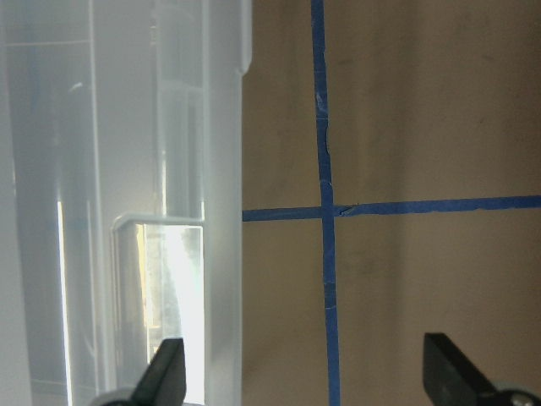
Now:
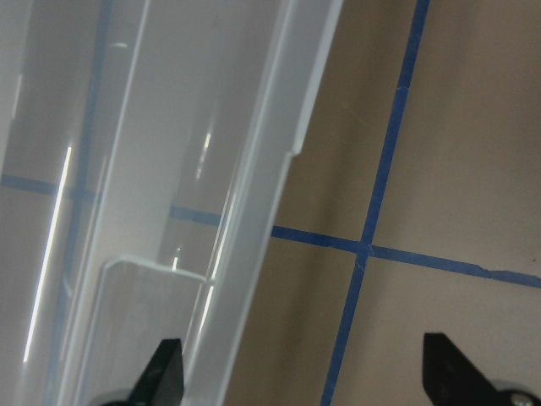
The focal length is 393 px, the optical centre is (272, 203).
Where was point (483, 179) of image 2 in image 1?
out of view
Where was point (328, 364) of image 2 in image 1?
out of view
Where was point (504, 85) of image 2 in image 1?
out of view
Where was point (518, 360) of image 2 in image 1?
out of view
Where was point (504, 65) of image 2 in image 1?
out of view
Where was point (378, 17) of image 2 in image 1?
out of view
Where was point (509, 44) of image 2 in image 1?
out of view
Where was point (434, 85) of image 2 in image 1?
out of view
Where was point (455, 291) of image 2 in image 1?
out of view
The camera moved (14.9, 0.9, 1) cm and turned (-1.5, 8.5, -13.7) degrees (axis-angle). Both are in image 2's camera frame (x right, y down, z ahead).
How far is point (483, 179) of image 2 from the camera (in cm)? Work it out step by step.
In image 1: out of view, so can't triangulate
Estimated depth ~ 33.0 cm
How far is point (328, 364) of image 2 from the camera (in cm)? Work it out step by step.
In image 1: out of view, so can't triangulate
Estimated depth ~ 35.2 cm
